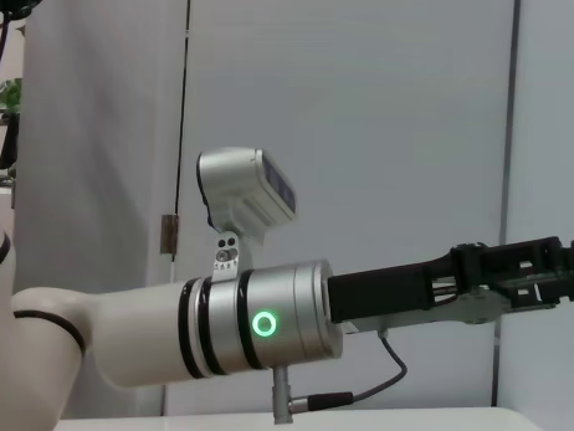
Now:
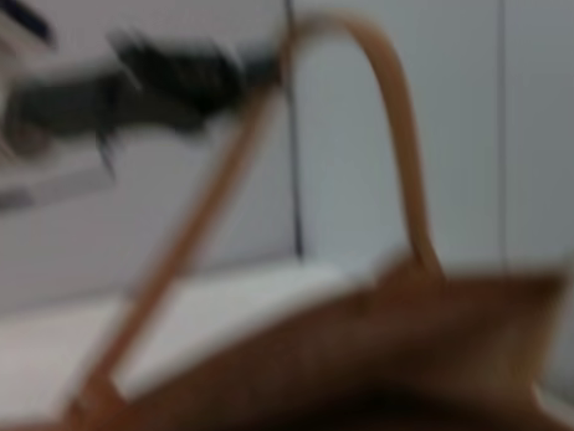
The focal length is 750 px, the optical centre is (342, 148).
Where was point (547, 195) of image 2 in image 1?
out of view
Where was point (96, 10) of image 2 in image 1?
[329, 111]
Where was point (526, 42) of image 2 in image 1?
out of view
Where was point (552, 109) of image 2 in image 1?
out of view
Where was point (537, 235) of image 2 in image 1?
out of view
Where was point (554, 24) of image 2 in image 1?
out of view
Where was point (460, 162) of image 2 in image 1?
out of view
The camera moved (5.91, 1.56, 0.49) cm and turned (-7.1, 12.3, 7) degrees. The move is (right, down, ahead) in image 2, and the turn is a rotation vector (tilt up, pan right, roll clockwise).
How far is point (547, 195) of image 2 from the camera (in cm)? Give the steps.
Match in image 1: out of view, so can't triangulate
Depth by eye: about 55.1 cm
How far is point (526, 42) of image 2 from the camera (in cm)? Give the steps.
Match in image 1: out of view, so can't triangulate
Depth by eye: about 55.6 cm
